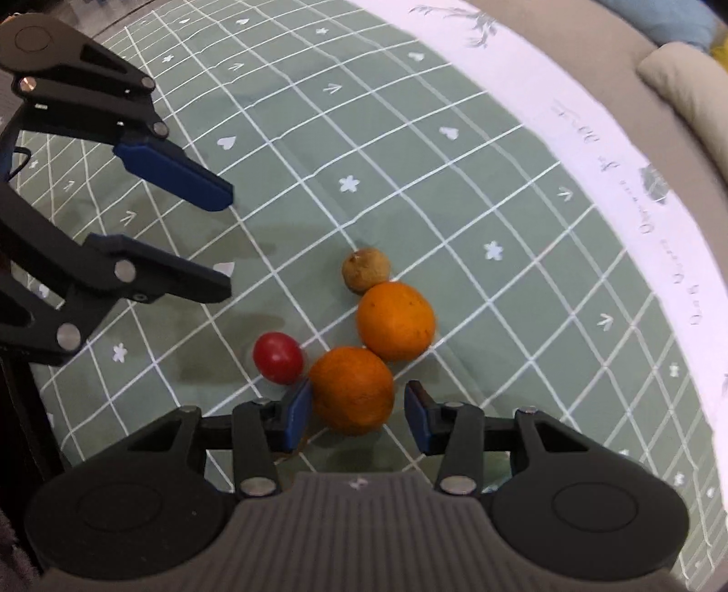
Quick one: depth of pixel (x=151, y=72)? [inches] The camera is 10.1in from pixel (x=151, y=72).
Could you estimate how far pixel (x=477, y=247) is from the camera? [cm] Somewhere near 21.5cm.
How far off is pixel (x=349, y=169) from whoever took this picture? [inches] That's 8.9in.
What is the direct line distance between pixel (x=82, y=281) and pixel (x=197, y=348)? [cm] 13.5cm or so.
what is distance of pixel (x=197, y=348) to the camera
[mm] Close to 196mm.
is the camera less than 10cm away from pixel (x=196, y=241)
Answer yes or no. no
